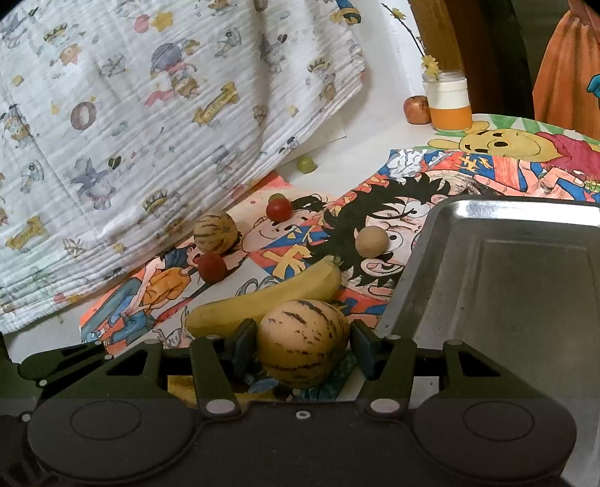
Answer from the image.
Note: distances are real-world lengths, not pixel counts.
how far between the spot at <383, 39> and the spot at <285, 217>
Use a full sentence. A straight line from the spot at <383, 39> to the spot at <285, 217> would be 450 mm long.
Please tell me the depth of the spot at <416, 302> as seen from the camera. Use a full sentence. The spot at <416, 302> appears at a camera distance of 174 mm.
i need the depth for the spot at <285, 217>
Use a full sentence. In camera coordinates, the spot at <285, 217> has a depth of 334 mm.
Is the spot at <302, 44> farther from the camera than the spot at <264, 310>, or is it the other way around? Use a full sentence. Out of the spot at <302, 44> and the spot at <264, 310>, the one further from the camera is the spot at <302, 44>.
